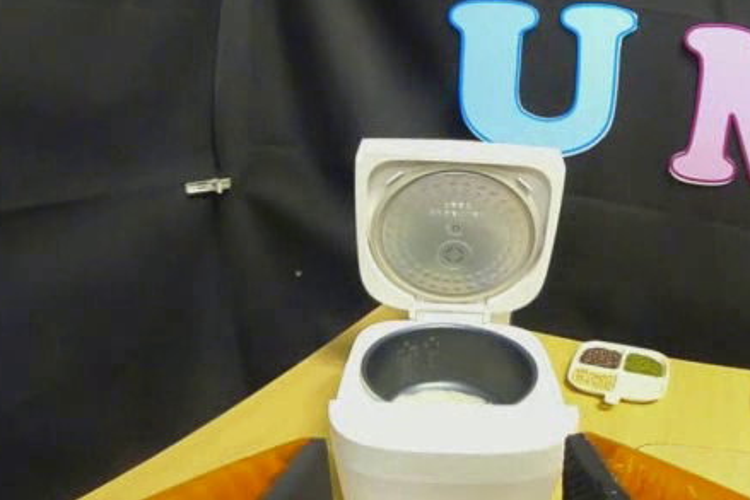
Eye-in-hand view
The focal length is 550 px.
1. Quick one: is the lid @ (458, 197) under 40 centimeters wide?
Yes.
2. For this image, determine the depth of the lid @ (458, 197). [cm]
About 63.5 centimeters from the camera.
